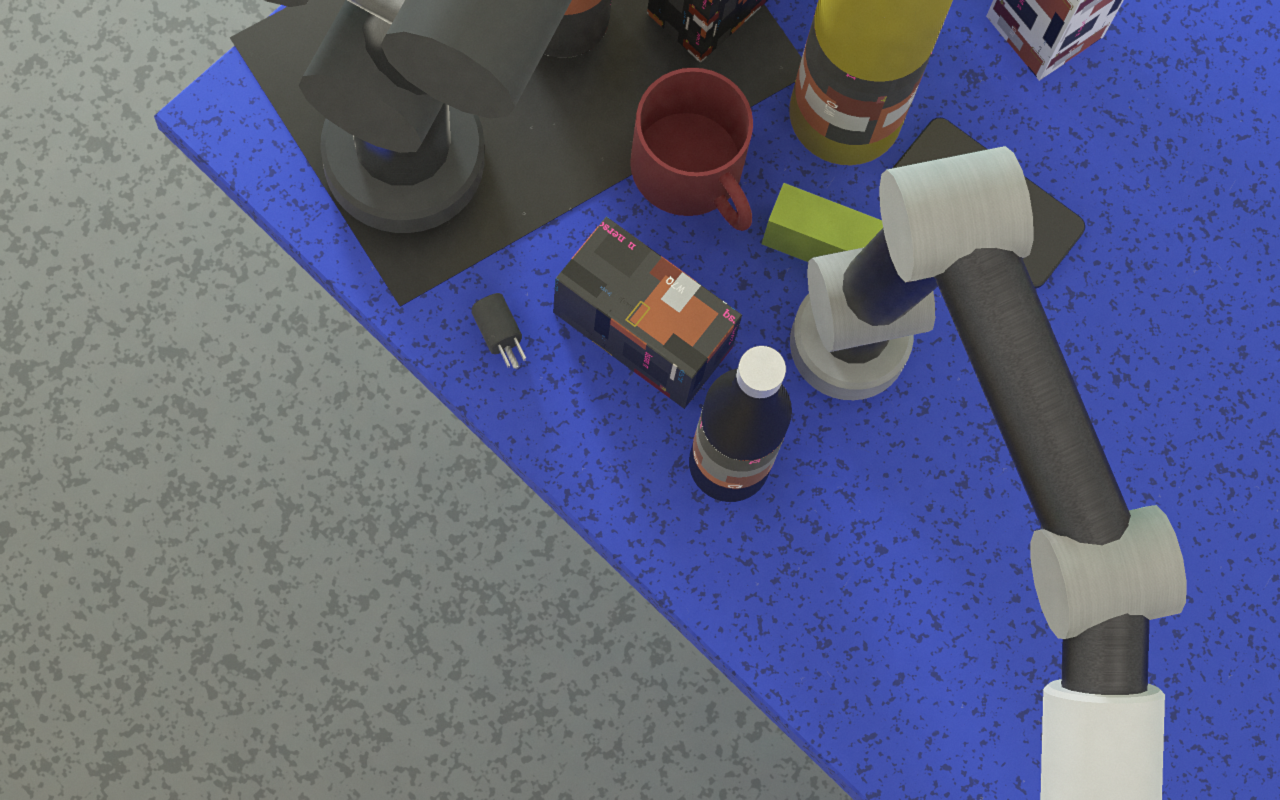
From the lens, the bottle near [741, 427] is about 161 cm away.
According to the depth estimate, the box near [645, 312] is 172 cm from the camera.
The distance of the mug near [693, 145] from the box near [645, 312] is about 18 cm.
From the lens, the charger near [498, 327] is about 176 cm away.
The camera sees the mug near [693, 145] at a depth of 184 cm.
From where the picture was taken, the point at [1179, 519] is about 178 cm away.
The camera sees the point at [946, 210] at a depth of 139 cm.
